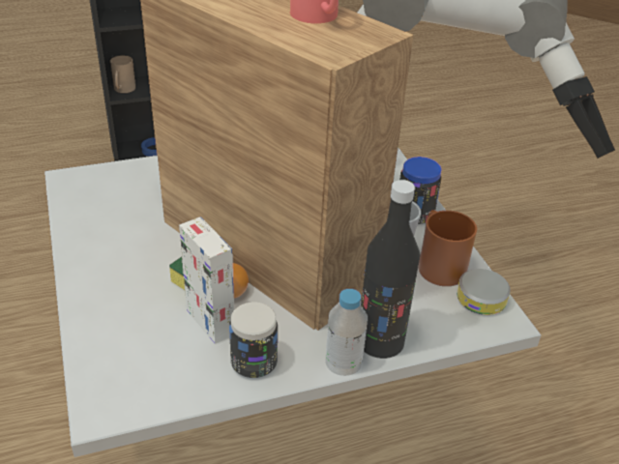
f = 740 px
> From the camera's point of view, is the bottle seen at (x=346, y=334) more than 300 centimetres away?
no
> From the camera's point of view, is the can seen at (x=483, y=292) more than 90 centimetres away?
yes
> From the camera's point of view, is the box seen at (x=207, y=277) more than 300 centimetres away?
no
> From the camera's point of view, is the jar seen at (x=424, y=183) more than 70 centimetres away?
yes
